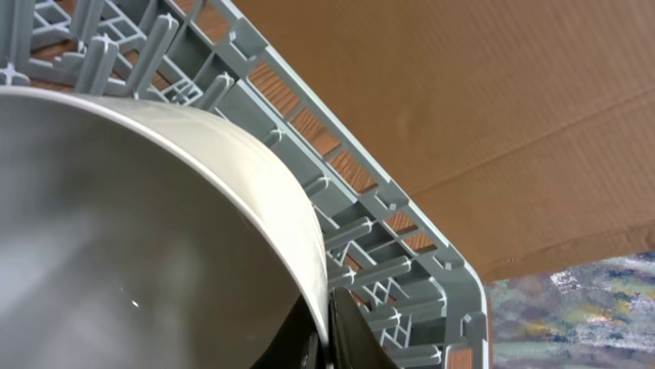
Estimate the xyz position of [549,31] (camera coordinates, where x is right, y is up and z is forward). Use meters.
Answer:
(0.224, 0.151, 0.328)

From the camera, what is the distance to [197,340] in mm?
135

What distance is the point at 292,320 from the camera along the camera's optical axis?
0.07 meters

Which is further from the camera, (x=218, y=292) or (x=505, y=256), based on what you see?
(x=505, y=256)

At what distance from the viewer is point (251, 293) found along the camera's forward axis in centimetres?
13.3

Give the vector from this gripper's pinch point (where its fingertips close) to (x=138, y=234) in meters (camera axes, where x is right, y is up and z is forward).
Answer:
(-0.071, 0.015, 0.032)

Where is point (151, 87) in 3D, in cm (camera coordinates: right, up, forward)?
(-14.3, 7.9, 27.3)

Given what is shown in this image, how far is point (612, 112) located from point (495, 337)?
0.47m

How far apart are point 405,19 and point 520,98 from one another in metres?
0.16

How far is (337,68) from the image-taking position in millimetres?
423

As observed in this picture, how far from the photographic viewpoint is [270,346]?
0.202 feet

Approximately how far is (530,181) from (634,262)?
193 millimetres

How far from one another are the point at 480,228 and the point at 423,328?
20.5 cm

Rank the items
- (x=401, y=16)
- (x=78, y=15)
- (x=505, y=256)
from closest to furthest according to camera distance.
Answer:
1. (x=78, y=15)
2. (x=401, y=16)
3. (x=505, y=256)

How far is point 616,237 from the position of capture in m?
0.43

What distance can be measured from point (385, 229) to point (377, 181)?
0.189ft

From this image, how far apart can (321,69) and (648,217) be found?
446 millimetres

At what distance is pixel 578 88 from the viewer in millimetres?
348

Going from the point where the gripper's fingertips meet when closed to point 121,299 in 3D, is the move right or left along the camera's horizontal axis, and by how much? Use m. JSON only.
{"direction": "left", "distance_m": 0.080}

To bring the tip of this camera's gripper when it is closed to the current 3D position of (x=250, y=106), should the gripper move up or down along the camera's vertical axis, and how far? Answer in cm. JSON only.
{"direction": "up", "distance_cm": 10.4}

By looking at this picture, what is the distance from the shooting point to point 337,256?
0.33m

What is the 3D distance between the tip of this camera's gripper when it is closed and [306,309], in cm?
1.9

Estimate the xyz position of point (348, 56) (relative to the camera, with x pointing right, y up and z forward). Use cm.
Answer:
(3.0, 15.6, 41.0)

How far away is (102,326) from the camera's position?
0.409ft

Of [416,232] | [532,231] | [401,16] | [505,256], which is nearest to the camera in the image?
[416,232]

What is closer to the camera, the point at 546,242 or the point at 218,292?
the point at 218,292
